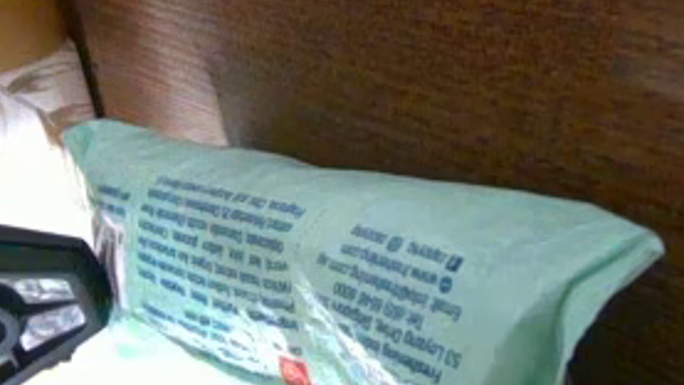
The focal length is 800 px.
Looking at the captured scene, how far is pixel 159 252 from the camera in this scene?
122 millimetres

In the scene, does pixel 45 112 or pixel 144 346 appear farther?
pixel 45 112

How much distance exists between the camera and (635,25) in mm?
73

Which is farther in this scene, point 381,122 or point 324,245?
point 381,122

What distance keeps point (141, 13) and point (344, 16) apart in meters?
0.074

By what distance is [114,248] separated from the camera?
136 mm

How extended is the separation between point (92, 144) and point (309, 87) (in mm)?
51

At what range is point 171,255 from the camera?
0.390ft

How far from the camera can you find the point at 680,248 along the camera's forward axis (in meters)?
0.077

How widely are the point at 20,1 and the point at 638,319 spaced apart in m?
0.159

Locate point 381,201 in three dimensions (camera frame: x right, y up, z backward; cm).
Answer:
(0.5, -0.1, -9.2)

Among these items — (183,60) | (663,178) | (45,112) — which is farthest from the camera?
(45,112)

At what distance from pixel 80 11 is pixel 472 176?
137 mm

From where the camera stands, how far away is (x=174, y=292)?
0.119 meters

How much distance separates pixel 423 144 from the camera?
0.108 m

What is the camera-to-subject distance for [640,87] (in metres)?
0.075

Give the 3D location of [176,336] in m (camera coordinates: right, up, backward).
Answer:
(-0.024, -0.021, -0.122)

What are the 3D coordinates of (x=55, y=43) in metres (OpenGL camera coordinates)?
(-0.067, 0.036, -0.203)

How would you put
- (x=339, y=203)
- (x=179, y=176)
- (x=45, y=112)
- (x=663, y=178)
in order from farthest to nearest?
(x=45, y=112)
(x=179, y=176)
(x=339, y=203)
(x=663, y=178)

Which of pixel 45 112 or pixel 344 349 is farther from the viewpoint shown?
pixel 45 112

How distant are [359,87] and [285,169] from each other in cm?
1.6

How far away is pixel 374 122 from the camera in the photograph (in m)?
0.116

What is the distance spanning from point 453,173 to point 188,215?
39mm
